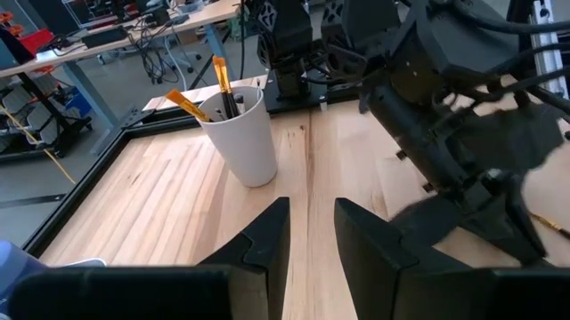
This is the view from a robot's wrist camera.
1. Tell me the gap between the fingertips and the white cup. Round it. Reply in plain English.
24cm away.
